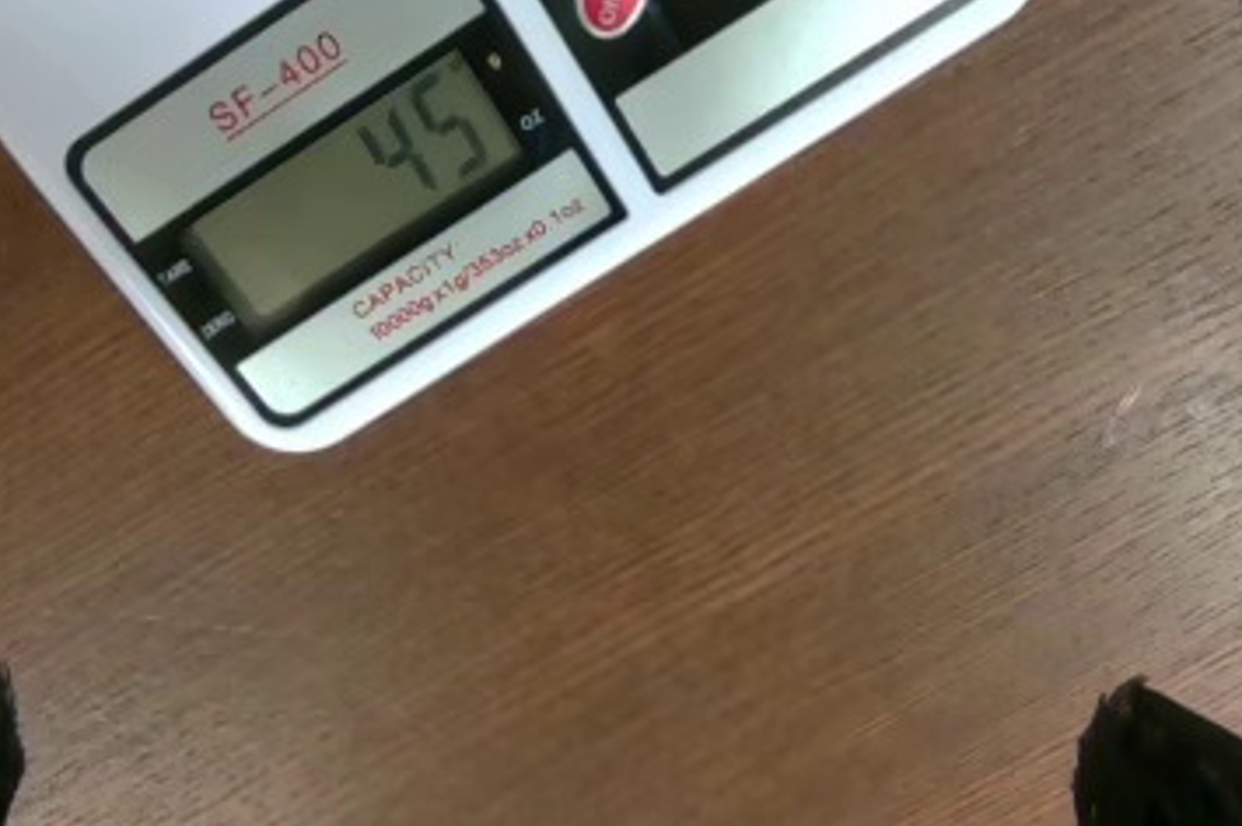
1. Is there more horizontal room between the display and the left edge of the photo than between it and the right edge?
no
2. Hooking the display and towing it rightward across the picture would take it which way, away from the centre or toward the centre?
toward the centre
